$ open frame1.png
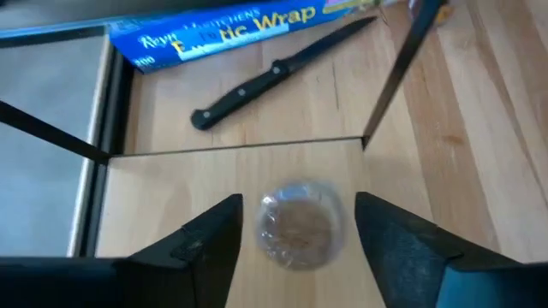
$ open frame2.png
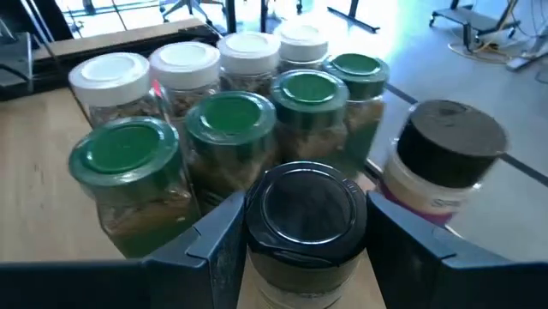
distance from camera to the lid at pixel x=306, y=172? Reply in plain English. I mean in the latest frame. I'd say 10.3 centimetres.
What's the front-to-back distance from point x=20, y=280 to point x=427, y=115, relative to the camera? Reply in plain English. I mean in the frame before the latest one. Around 21.4 centimetres deeper.
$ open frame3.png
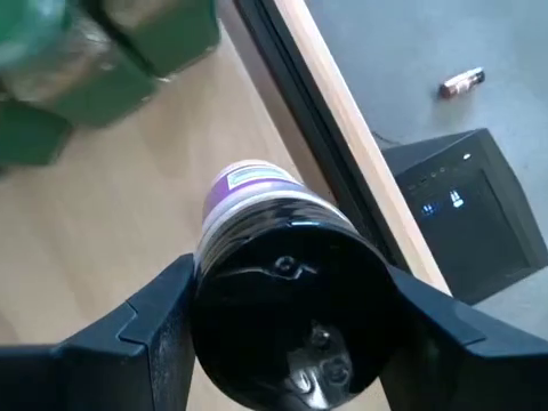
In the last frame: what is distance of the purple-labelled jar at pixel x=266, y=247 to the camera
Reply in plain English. I'd estimate 7.6 centimetres.
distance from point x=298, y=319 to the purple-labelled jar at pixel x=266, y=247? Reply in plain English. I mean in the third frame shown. Best guess: 1.7 centimetres.
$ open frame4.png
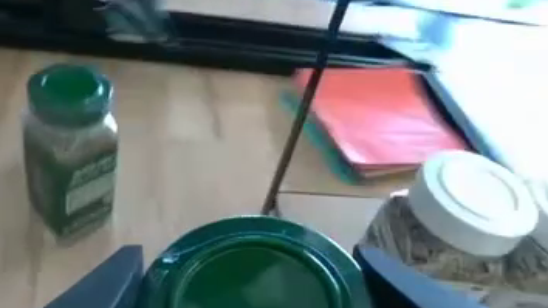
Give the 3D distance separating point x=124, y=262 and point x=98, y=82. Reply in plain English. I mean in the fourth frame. Looks like 19.2 centimetres.
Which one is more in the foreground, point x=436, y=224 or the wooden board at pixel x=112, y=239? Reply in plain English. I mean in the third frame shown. The closer one is the wooden board at pixel x=112, y=239.
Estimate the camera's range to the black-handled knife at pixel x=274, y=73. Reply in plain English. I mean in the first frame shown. Its depth is about 27.2 centimetres.
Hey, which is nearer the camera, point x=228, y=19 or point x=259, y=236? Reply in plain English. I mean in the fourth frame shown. Point x=259, y=236, by the look of it.
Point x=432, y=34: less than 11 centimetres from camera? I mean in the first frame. no
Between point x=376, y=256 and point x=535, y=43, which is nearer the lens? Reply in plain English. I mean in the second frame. Point x=376, y=256 is closest.
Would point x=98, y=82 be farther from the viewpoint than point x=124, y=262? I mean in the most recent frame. yes
